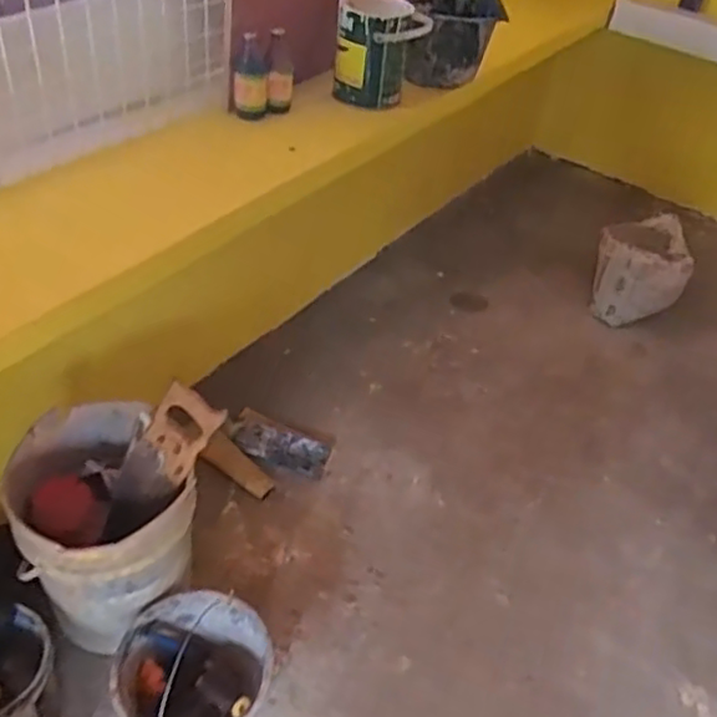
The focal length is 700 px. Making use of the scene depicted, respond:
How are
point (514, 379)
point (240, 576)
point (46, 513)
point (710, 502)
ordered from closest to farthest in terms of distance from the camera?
point (46, 513)
point (240, 576)
point (710, 502)
point (514, 379)

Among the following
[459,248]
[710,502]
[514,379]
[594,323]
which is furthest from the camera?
[459,248]

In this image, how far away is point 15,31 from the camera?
1103 millimetres

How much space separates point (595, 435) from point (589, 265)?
2.809 feet

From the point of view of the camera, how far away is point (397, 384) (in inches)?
81.83

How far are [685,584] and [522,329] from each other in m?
0.93

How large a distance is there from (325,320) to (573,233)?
42.59 inches

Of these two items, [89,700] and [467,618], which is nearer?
[89,700]

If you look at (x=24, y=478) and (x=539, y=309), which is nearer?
(x=24, y=478)

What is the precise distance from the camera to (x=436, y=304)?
2.37 m

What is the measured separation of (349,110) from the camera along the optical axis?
1.63 m

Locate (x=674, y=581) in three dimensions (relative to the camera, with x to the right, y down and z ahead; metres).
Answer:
(0.759, 0.538, 1.689)

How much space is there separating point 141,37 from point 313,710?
1301mm

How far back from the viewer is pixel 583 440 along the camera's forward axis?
6.266 ft

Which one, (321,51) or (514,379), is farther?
(514,379)

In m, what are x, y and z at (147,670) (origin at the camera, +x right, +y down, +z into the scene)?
(-0.381, 0.563, 1.268)

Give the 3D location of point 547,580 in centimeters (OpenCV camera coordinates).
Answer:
(41.7, 49.1, 155.0)

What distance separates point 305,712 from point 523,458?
2.841ft

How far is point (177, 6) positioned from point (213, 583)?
3.779 feet

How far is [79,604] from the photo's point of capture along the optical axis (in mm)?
1192

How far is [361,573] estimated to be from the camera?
158.2 centimetres

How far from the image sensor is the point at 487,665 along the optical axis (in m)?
1.41

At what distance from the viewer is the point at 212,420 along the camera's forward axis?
1186mm
